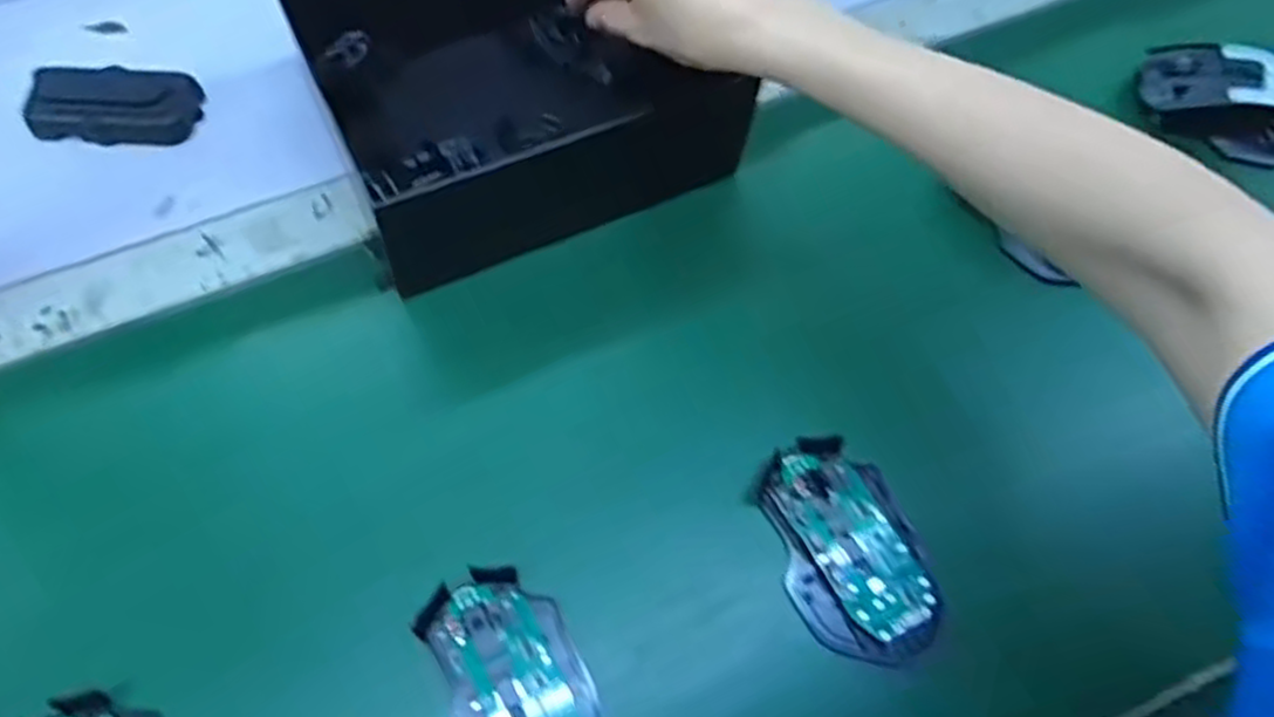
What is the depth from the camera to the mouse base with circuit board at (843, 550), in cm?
42.2
